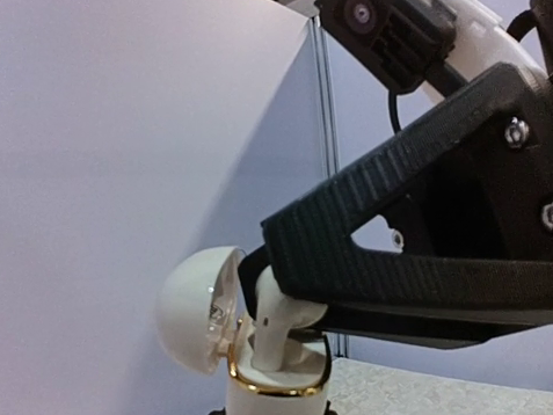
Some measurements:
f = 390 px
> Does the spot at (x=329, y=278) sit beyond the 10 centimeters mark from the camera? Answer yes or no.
no
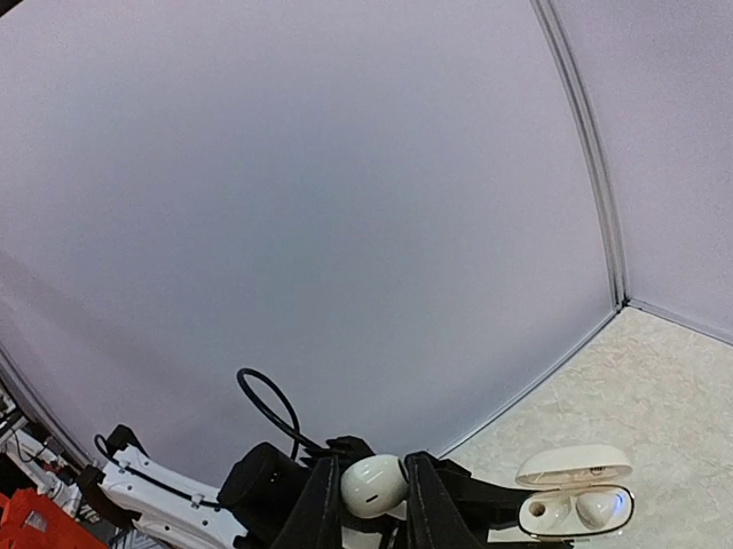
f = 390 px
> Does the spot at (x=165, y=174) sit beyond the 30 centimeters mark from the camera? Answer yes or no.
yes
